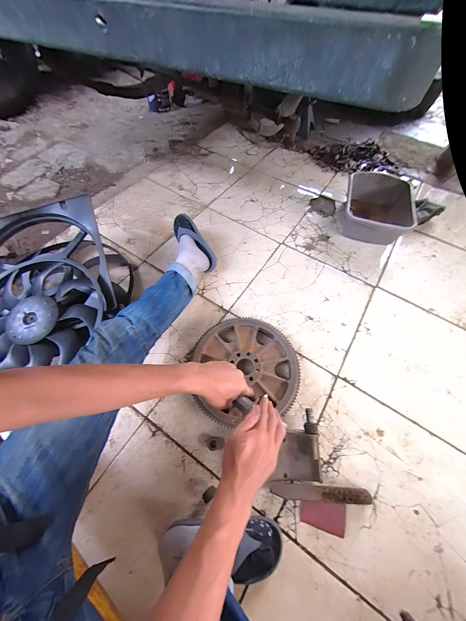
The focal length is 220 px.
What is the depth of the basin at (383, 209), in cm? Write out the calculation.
Edges: (339, 219), (417, 219)
Actual span ≈ 33.6 cm
Span in the image = 417 - 339 = 78 px
Distance from the camera = focal length × actual span / span in the image = 220 × 33.6 / 78 = 94.8 cm
